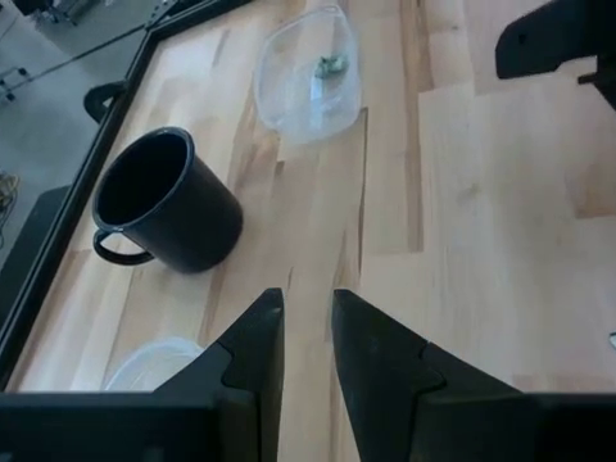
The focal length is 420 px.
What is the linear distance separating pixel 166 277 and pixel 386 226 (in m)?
0.206

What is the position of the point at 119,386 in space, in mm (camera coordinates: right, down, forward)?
(-127, 105, 268)

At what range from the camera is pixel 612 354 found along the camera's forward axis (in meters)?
0.222

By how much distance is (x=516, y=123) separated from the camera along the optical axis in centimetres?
31.5

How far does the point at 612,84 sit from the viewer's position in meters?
0.221

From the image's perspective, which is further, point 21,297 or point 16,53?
point 16,53

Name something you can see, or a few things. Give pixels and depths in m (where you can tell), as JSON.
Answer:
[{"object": "clear container", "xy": [308, 78]}, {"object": "black mug", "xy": [164, 203], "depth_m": 0.292}]

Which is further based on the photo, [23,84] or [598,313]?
[23,84]

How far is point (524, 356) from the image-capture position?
236 millimetres

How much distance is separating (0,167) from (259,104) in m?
3.029

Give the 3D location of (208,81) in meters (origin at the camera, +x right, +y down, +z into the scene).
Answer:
(-0.130, -0.194, 0.530)

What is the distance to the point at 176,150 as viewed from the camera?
0.343 m

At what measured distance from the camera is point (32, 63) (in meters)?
3.482

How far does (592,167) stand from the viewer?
0.906 ft

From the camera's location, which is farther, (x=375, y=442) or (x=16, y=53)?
(x=16, y=53)

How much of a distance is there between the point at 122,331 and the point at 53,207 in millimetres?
2093

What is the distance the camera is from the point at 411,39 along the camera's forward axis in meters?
0.411

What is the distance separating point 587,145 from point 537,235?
7.3cm
